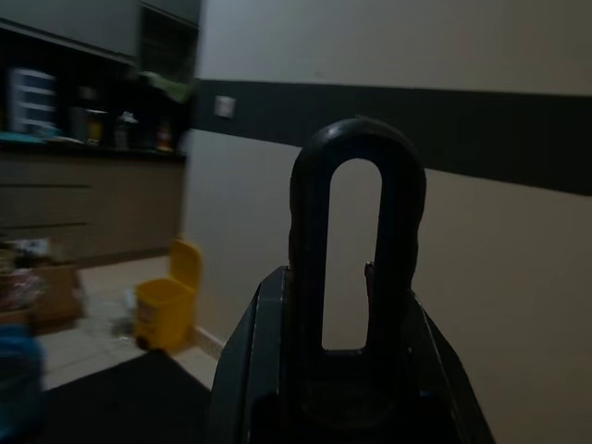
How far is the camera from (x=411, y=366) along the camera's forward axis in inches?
2.97

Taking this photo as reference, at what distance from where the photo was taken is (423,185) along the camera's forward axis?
0.078 m

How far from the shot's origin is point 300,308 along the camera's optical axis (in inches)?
3.11

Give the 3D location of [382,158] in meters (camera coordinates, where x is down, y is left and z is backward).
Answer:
(-0.012, -0.016, -0.073)

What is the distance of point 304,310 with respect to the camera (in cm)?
7.9

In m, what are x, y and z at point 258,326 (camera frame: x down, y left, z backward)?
(0.022, 0.008, -0.077)

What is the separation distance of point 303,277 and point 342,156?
26mm

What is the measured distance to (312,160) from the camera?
7.1cm

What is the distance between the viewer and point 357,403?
78mm

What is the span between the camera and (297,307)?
0.079 meters

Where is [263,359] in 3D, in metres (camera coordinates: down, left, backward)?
(0.026, 0.006, -0.069)

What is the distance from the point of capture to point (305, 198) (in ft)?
0.244

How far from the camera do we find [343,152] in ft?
0.233
